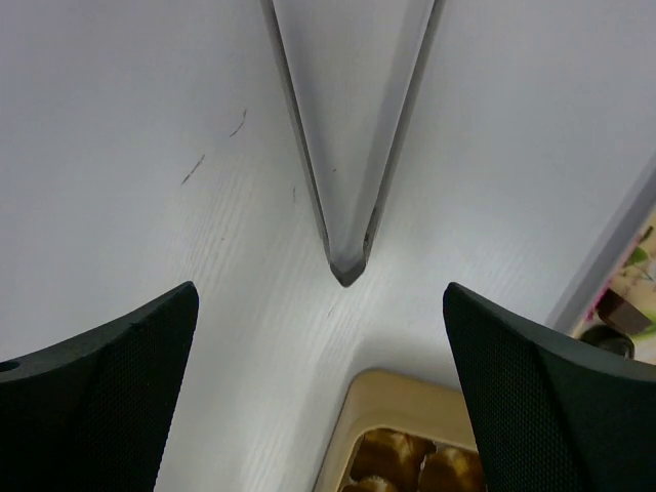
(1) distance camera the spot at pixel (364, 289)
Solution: Its depth is about 0.264 meters.
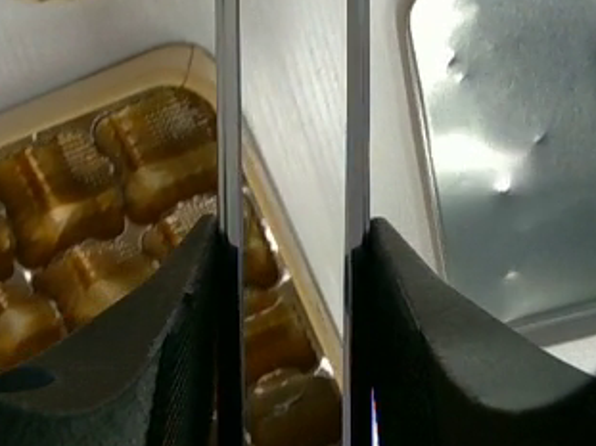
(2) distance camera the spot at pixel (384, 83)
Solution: Its depth is about 0.312 meters.
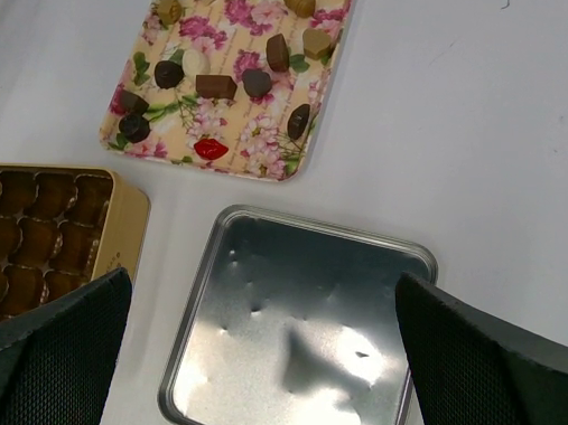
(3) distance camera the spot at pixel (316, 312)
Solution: Its depth is about 0.345 meters.
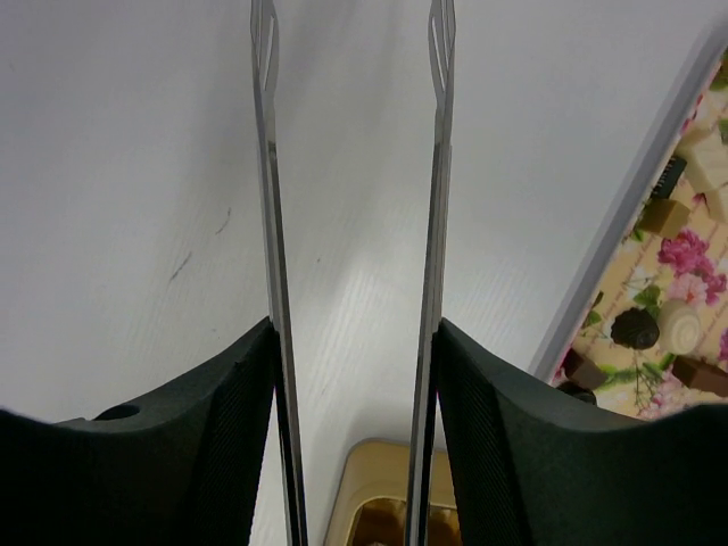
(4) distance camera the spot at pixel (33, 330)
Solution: Its depth is about 0.289 meters.
